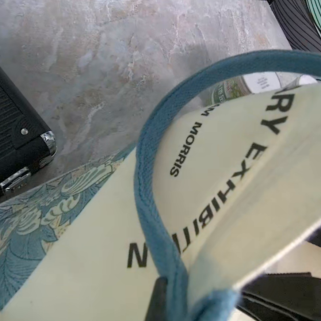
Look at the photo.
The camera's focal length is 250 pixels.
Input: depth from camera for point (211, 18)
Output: Roughly 21.1 in from the viewpoint.
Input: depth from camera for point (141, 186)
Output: Roughly 4.8 in from the viewpoint.
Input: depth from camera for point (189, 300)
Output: Roughly 3.1 in from the viewpoint.
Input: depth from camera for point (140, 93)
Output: Roughly 15.7 in from the viewpoint.
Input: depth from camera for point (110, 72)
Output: Roughly 15.2 in from the viewpoint.
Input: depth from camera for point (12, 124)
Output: Roughly 9.9 in from the viewpoint.
